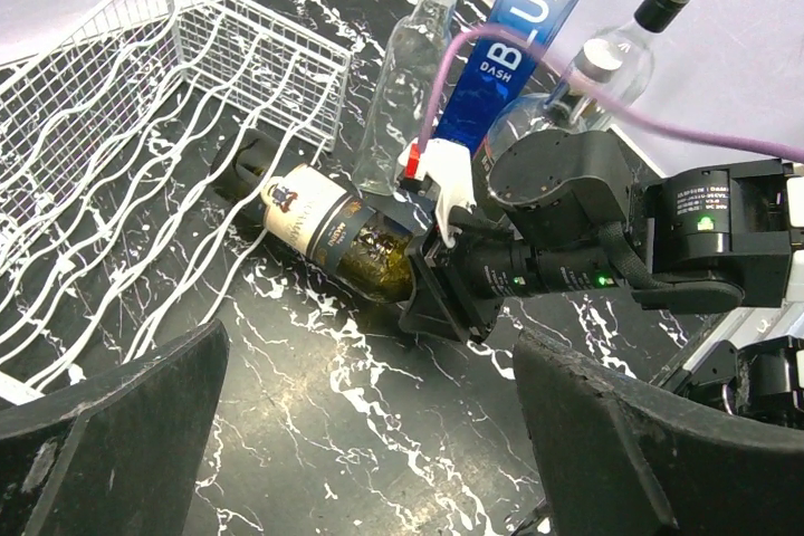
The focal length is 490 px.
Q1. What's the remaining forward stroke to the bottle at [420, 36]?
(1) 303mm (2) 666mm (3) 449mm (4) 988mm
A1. (1)

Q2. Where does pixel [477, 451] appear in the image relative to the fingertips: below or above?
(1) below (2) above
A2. (1)

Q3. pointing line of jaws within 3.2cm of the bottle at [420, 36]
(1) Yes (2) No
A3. (2)

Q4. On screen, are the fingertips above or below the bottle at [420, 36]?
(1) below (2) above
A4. (1)

